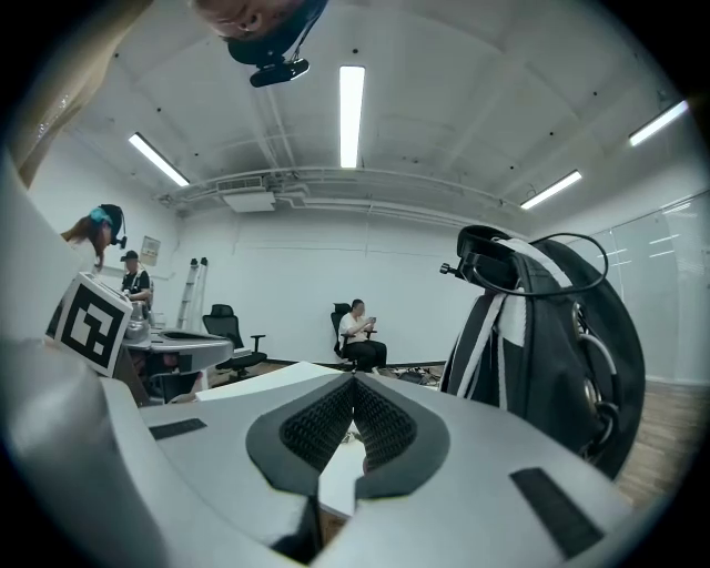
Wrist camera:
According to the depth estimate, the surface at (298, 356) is 8.9 ft from the camera.
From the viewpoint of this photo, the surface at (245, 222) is 9.4 ft away.
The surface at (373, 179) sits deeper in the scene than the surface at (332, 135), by 1.8 ft.
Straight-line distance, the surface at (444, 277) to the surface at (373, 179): 7.4 ft.
